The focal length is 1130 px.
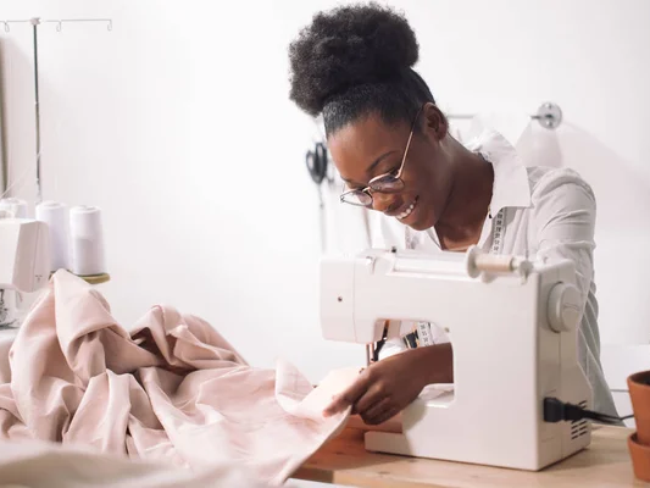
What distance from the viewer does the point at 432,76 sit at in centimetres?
410

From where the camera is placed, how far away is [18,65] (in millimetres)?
4936

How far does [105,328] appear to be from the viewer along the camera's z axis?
2.19 m

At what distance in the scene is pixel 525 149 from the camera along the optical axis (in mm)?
3972

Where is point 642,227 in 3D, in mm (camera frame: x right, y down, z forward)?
(1082, -56, 3853)

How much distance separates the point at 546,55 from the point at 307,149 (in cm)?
101

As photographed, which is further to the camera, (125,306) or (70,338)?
(125,306)

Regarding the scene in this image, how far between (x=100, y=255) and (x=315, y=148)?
117 cm

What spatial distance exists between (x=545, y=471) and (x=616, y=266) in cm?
224

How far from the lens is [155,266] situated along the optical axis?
4.80m

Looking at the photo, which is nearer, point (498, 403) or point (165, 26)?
point (498, 403)

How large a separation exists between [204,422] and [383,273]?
42 centimetres

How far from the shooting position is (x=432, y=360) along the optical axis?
6.26ft

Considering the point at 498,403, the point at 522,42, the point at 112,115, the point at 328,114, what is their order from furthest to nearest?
the point at 112,115 > the point at 522,42 > the point at 328,114 > the point at 498,403

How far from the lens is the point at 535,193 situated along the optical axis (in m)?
2.25

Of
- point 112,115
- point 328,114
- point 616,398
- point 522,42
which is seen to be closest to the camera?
point 328,114

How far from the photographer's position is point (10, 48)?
494 centimetres

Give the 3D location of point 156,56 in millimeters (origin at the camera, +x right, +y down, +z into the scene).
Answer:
(-693, -771, 4640)

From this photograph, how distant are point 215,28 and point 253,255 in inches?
36.3

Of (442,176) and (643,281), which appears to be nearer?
(442,176)

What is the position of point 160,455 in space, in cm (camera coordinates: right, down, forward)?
(-27, 35, 187)

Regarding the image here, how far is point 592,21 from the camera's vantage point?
3833mm

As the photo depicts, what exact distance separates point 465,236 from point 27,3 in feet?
10.4
